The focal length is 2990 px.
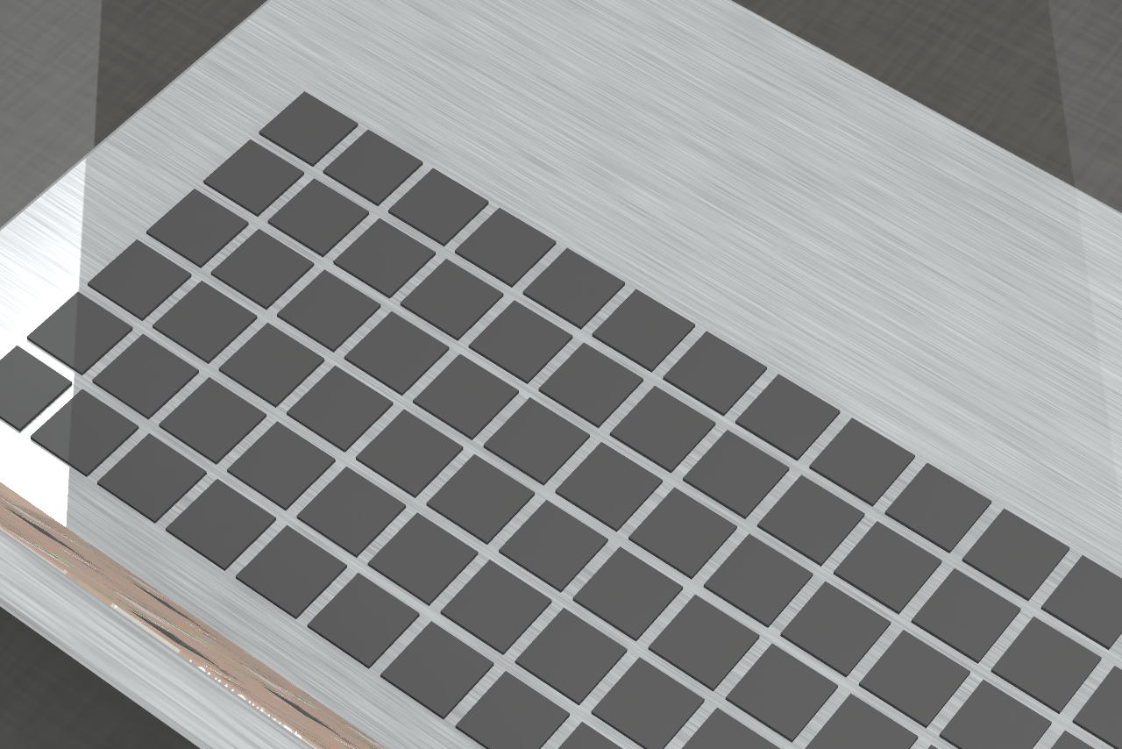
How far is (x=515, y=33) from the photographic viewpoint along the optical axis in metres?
0.703

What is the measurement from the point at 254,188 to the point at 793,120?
0.125 metres

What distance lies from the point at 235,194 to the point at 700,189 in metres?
0.105

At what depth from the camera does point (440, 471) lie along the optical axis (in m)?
0.624

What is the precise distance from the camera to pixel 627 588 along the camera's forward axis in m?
0.606

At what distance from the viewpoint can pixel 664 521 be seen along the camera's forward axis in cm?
61.7

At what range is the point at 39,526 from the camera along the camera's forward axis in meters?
0.503

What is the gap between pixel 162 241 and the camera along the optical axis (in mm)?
660

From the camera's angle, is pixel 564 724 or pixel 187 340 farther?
pixel 187 340

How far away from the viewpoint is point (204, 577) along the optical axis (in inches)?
23.89

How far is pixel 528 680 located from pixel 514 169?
0.135 metres

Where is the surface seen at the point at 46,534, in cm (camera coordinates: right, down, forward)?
(-8.4, 2.6, 49.1)

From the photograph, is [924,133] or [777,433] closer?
[777,433]

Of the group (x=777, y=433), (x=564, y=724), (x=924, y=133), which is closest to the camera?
(x=564, y=724)

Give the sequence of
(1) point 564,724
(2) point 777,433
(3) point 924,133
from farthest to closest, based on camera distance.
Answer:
1. (3) point 924,133
2. (2) point 777,433
3. (1) point 564,724

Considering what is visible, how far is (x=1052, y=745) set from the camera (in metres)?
0.587

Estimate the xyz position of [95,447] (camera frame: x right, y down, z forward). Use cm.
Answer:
(-9.7, 1.5, 62.5)

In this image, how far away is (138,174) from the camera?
67.3 cm

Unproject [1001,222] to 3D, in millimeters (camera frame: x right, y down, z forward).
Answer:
(99, -34, 670)

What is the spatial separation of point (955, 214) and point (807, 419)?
2.73 inches

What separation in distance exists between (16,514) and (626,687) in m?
0.150

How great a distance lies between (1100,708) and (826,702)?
54mm
